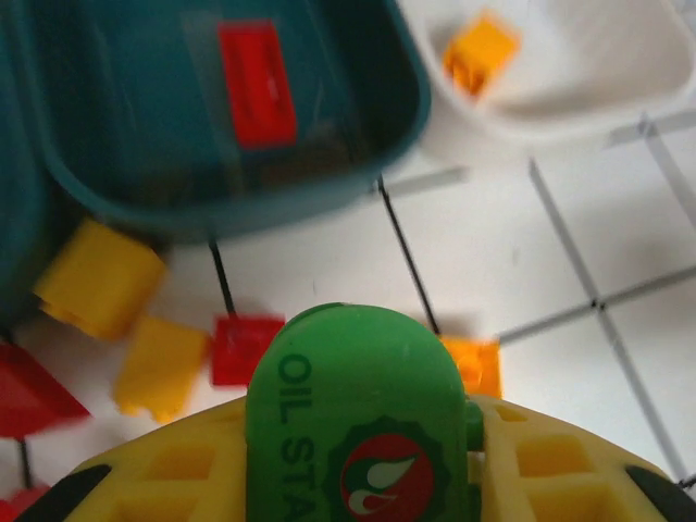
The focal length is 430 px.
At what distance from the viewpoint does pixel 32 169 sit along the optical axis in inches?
6.15

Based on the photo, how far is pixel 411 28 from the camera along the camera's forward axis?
8.02 inches

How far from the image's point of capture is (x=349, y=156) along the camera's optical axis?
0.815ft

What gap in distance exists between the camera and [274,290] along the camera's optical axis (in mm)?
223

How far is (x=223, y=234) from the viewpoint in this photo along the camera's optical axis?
0.686 ft

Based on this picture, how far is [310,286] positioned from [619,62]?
0.790 ft

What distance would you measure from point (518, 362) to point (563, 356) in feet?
0.092

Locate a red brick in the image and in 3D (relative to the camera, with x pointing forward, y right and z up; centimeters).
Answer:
[256,82], at (23.7, -5.0, 10.1)

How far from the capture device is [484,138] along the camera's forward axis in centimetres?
21.3

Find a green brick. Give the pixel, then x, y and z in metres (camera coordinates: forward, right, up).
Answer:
(353, 392), at (0.060, 0.001, -0.018)

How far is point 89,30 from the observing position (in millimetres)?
246

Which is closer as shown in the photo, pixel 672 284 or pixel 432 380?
pixel 432 380

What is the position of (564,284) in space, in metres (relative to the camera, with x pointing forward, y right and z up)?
(0.249, 0.128, -0.012)

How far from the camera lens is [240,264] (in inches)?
8.85

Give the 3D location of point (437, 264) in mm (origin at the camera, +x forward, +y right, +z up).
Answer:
(241, 51, -1)

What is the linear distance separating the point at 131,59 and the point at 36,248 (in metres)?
0.141

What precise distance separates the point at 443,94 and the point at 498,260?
0.101 m

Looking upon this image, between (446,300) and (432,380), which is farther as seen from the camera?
(446,300)

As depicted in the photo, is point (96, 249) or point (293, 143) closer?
point (96, 249)
